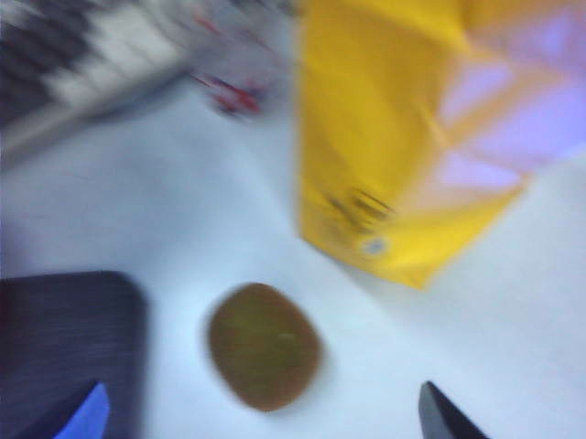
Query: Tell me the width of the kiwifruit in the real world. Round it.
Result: 3 inches.
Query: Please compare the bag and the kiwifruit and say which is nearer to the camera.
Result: The bag.
